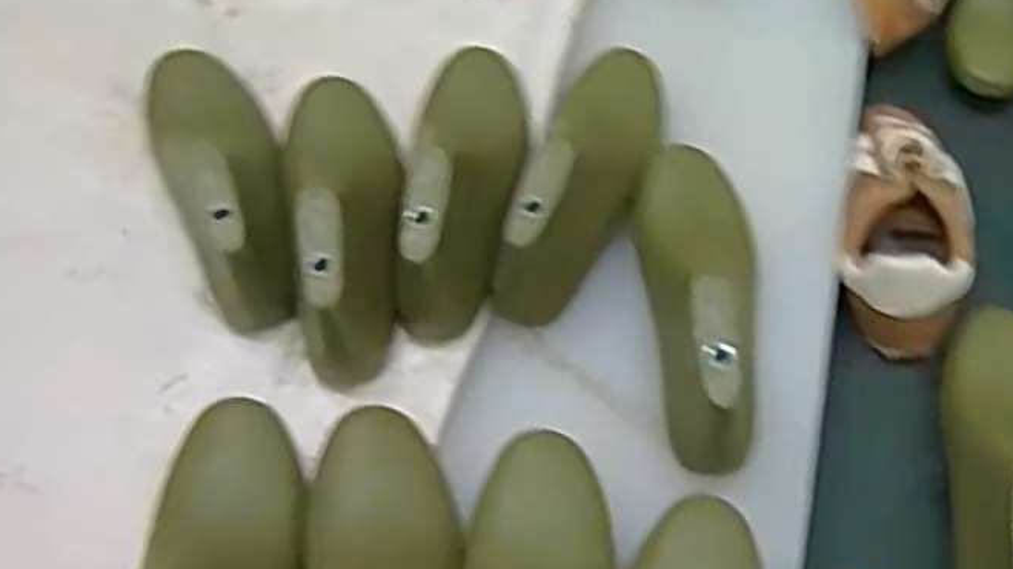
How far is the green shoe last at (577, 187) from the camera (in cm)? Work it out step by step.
Endpoints: (643, 55), (507, 320)
True size ≈ 20.9 cm
Size in pixels = √((643 − 507)² + (320 − 55)²) = 298 px
Focal length ≈ 1090 px
Distance = focal length × true size ÷ size in pixels = 1090 × 20.9 ÷ 298 = 76.4 cm
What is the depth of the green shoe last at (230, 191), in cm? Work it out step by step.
Endpoints: (176, 51), (284, 323)
True size ≈ 20.0 cm
Size in pixels = √((284 − 176)² + (323 − 51)²) = 293 px
Distance = focal length × true size ÷ size in pixels = 1090 × 20.0 ÷ 293 = 74.4 cm
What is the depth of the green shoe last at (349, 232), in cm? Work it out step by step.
Endpoints: (339, 76), (339, 387)
True size ≈ 20.8 cm
Size in pixels = 387 − 76 = 311 px
Distance = focal length × true size ÷ size in pixels = 1090 × 20.8 ÷ 311 = 72.9 cm
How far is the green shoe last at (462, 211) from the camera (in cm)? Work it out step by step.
Endpoints: (495, 51), (417, 338)
True size ≈ 20.7 cm
Size in pixels = √((495 − 417)² + (338 − 51)²) = 297 px
Distance = focal length × true size ÷ size in pixels = 1090 × 20.7 ÷ 297 = 76.0 cm
